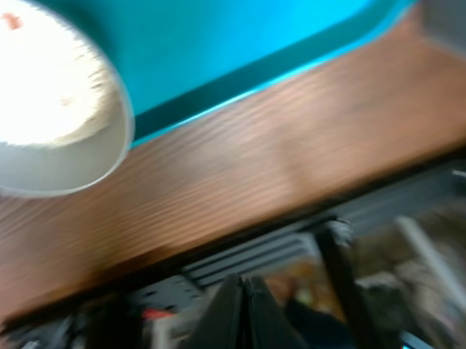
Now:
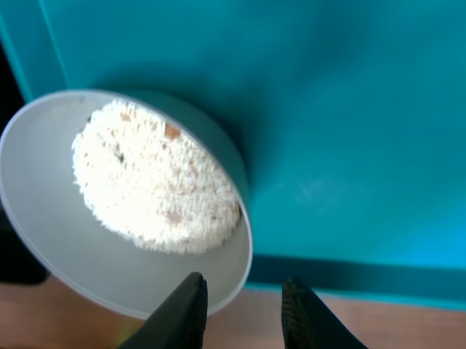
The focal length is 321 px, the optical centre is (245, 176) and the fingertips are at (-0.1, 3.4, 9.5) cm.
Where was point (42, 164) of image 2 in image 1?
out of view
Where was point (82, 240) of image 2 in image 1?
[0, 162]
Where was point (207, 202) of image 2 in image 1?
[85, 74]
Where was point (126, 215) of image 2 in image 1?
[26, 125]
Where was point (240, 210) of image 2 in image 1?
[113, 68]
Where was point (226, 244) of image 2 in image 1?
[121, 105]
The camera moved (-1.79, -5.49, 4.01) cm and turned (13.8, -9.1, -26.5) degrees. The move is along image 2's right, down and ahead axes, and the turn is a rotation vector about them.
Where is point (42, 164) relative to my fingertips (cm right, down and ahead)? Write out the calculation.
Match in image 1: out of view, so can't triangulate
Depth: about 15.7 cm
Right of the camera = (x - centre x) * depth / focal length = (42 - 245) * 15.7 / 321 = -9.9 cm
Down from the camera = (y - centre y) * depth / focal length = (164 - 176) * 15.7 / 321 = -0.6 cm
Offset = (right, down, depth) - fingertips = (-9.9, -0.6, 15.7) - (-0.1, 3.4, 9.5) = (-9.8, -4.0, 6.2) cm
If I closed now, would that point be between the fingertips? no
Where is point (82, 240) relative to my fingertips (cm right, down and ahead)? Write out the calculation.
Match in image 1: (0, 162)
Lens distortion: small
With the camera's turn undone = (0, 162) rotated by (-13.8, 9.1, 26.5) degrees = (86, 149)
Parallax in y = 149 - 240 = -91 px
Pixels from centre = 149 - 176 = -27 px
Depth = (focal length * move down - pixels from centre * move ahead) / parallax = (321 * (-5.49) - (-27) * 4.01) / (-91) = (-1762.29 - (-108.27)) / (-91) = -1654.02 / (-91) = 18.2 cm
Right of the camera = (x - centre x) * depth / focal length = (82 - 245) * 18.2 / 321 = -9.2 cm
Down from the camera = (y - centre y) * depth / focal length = (240 - 176) * 18.2 / 321 = 3.6 cm
Offset = (right, down, depth) - fingertips = (-9.2, 3.6, 18.2) - (-0.1, 3.4, 9.5) = (-9.1, 0.2, 8.7) cm
If I closed now, would that point be between the fingertips? no
